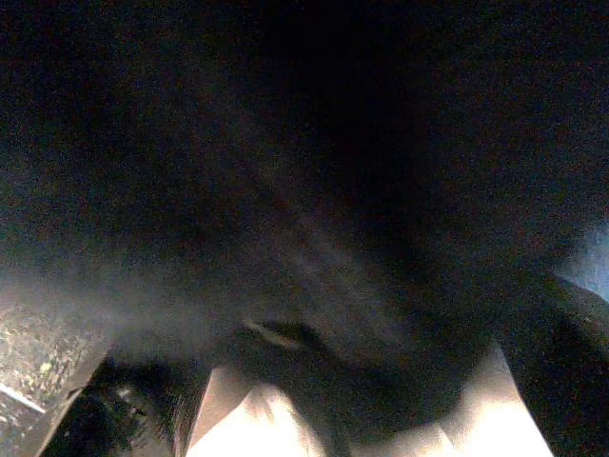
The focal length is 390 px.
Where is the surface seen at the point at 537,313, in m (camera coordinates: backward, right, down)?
(-0.076, 0.046, 0.018)

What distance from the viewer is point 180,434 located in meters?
0.066

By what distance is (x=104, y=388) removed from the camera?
5.8cm

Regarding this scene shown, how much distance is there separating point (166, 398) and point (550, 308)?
0.073m

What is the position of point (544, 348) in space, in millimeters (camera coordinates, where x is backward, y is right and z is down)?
(-73, 45, 24)

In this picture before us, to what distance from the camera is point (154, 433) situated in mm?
61

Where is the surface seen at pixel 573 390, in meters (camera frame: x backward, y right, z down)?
(-0.065, 0.045, 0.028)

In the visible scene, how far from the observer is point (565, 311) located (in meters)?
0.071

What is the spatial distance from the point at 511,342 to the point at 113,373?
7.4 centimetres

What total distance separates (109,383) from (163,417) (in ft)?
0.035

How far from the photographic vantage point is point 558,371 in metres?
0.069

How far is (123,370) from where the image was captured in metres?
0.062

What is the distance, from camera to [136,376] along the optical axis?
2.47 inches

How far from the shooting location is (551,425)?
0.067 meters

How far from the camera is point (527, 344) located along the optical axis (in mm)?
76

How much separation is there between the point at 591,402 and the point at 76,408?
8.0cm
